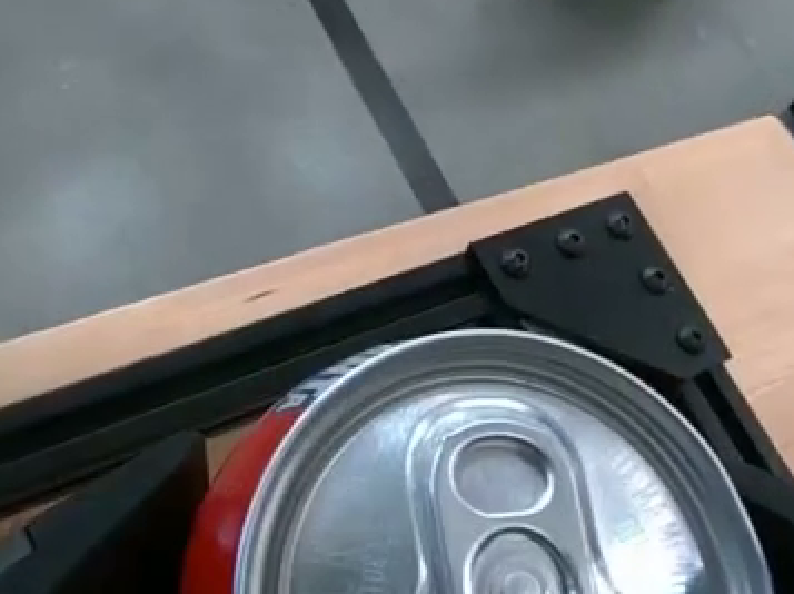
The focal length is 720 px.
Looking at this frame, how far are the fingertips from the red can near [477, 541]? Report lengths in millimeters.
41
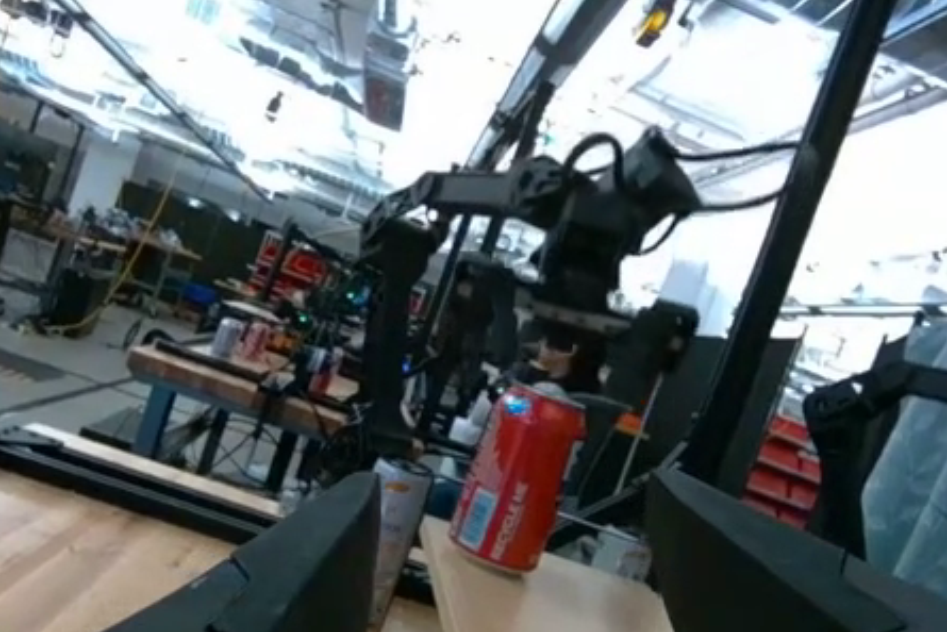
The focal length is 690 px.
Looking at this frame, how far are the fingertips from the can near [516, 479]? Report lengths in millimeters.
348
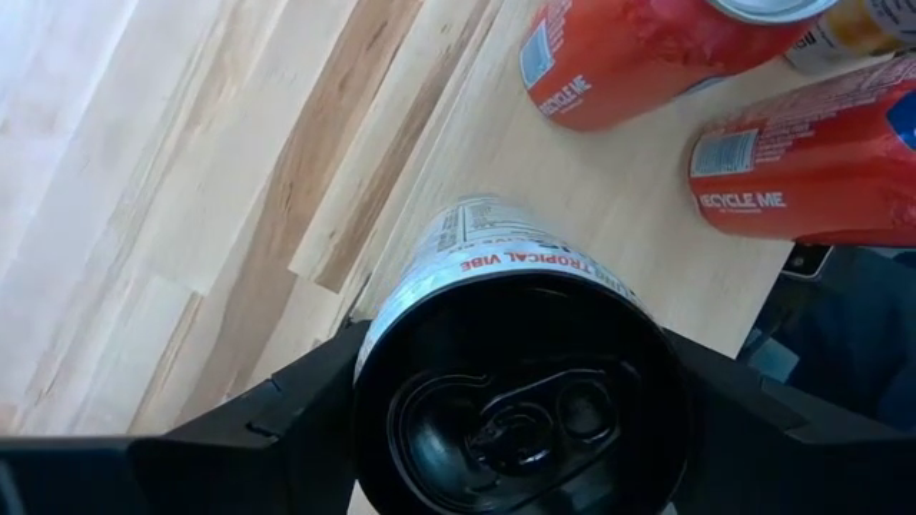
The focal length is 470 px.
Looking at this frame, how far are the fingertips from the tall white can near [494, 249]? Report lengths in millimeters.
32
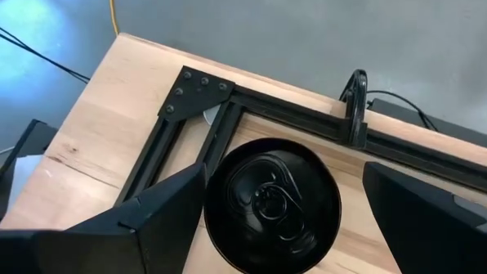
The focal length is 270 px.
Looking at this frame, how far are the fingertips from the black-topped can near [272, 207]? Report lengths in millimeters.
15
